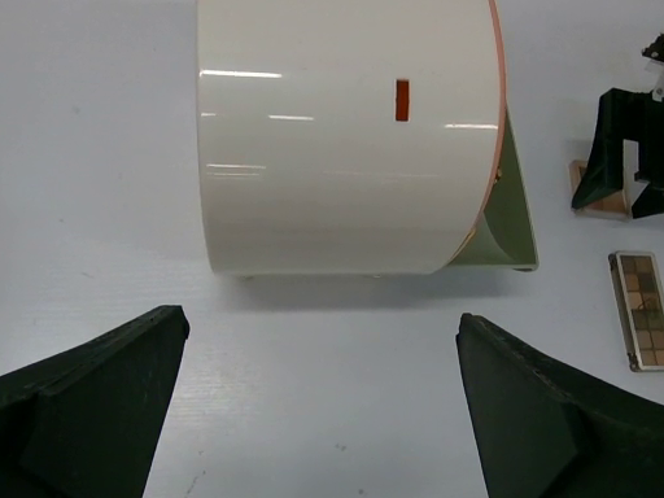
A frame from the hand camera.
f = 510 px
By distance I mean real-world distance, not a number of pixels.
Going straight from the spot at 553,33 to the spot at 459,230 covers 47cm.
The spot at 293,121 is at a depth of 27cm.
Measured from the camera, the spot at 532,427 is 9cm away.
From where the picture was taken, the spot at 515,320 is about 51cm away.
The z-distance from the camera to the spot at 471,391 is 14cm.
